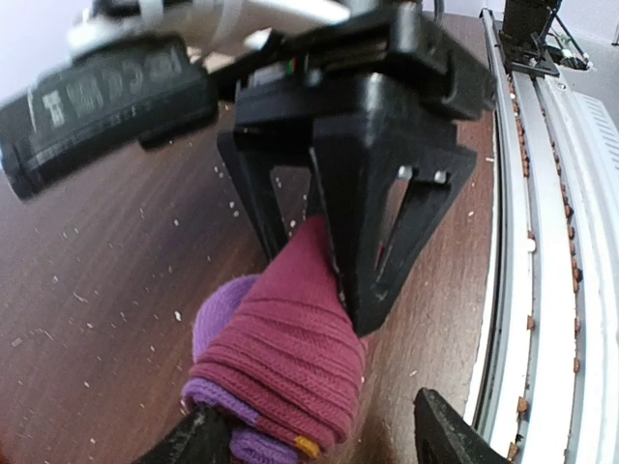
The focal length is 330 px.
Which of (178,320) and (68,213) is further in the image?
(68,213)

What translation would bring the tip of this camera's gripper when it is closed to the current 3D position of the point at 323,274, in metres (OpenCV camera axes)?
(0.001, -0.041, 0.015)

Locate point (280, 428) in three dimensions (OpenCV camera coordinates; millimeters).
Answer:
(-10, 52, 81)

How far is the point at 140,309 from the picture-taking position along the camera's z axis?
6.79 inches

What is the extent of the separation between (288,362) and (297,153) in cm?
8.6

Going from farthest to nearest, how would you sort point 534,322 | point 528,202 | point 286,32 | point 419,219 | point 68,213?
1. point 68,213
2. point 528,202
3. point 534,322
4. point 419,219
5. point 286,32

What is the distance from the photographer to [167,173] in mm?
247

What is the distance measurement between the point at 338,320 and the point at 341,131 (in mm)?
58

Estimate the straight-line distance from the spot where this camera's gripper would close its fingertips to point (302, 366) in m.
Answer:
0.017

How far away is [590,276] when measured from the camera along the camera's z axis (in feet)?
0.466

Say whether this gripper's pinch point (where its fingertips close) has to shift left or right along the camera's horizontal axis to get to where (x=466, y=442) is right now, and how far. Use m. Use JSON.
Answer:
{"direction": "right", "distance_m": 0.034}

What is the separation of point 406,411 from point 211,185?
19.4 cm

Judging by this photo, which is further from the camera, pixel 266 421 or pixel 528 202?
pixel 528 202

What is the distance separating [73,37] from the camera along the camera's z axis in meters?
0.041

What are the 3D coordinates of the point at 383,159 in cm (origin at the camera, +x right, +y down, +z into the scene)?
(1.6, -2.0, 7.5)

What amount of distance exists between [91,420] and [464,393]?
0.195 metres

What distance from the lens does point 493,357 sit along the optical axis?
0.435 ft

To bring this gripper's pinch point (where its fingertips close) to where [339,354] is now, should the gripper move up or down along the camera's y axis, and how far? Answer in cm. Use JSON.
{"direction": "up", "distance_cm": 1.7}

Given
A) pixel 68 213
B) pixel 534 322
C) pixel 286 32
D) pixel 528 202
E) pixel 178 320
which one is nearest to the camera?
pixel 286 32

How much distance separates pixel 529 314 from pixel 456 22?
1.554ft

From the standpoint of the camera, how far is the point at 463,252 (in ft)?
0.549

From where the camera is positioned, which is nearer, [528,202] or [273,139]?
[273,139]

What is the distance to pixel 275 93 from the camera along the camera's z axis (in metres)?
0.094

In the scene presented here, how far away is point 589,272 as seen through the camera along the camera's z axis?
0.471 feet

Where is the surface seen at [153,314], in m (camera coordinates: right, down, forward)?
(-0.096, 0.043, 0.170)

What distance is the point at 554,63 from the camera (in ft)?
0.987

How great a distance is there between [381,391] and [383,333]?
0.028 metres
